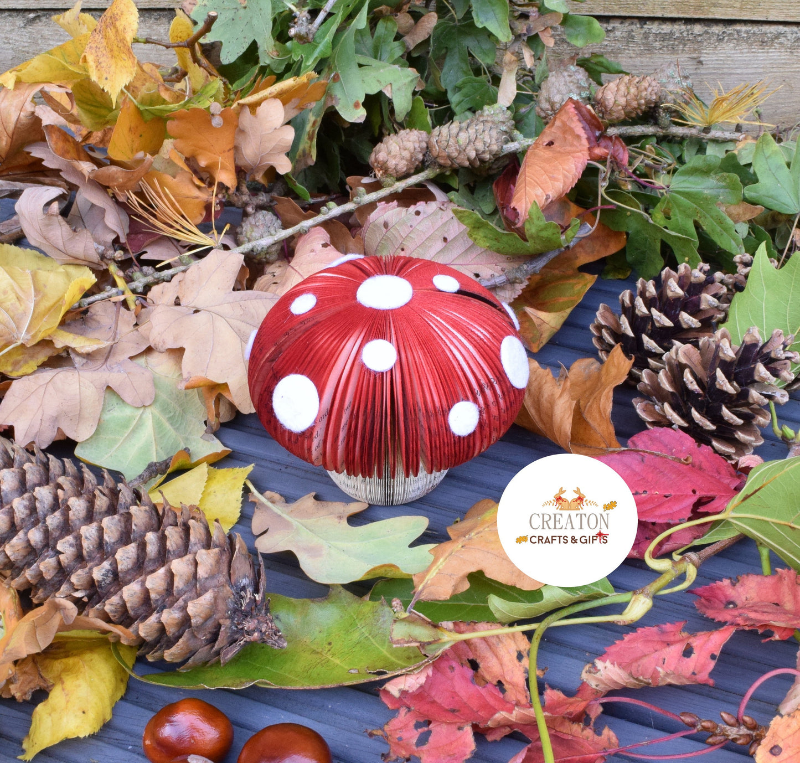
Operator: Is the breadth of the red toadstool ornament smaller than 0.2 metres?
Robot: yes
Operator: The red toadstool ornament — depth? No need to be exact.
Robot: 0.36 metres
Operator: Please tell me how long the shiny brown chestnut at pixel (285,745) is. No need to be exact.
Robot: 0.03 metres
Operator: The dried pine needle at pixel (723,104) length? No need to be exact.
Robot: 0.05 metres
